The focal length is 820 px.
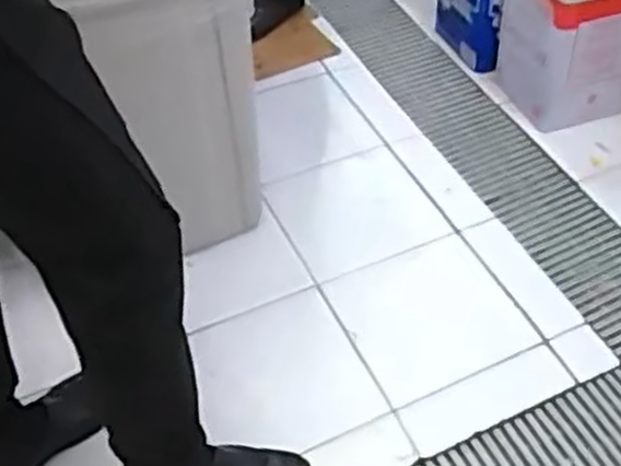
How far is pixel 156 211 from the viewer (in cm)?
87.5

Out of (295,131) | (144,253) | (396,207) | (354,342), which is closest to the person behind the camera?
(144,253)

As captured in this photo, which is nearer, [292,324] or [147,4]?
[147,4]

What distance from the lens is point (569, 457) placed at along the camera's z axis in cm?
125.0

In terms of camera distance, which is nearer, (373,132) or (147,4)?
(147,4)

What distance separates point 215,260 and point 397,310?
1.161 feet

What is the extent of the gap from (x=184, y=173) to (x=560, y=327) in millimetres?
716

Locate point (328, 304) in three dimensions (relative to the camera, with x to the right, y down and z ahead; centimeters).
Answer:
(3.5, 13.3, 153.6)

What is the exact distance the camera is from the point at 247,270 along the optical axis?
1566 mm

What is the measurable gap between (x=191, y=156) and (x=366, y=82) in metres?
0.632

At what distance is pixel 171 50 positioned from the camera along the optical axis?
1264 mm

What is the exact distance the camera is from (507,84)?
1.792m

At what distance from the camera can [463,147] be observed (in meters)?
1.796

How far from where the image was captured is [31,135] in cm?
77.8

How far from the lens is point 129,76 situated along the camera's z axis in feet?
4.130

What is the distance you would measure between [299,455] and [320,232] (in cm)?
51.6

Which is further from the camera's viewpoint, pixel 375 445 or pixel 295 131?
pixel 295 131

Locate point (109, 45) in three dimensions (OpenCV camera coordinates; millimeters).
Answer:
(-283, -268, 1217)

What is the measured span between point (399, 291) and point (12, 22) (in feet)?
3.139

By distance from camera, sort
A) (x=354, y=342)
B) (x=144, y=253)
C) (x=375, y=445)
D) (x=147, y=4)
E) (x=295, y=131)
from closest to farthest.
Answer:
(x=144, y=253), (x=147, y=4), (x=375, y=445), (x=354, y=342), (x=295, y=131)

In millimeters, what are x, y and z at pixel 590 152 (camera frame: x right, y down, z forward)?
(576, -166, 1630)

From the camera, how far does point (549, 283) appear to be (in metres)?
1.476

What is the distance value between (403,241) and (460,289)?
0.553 feet
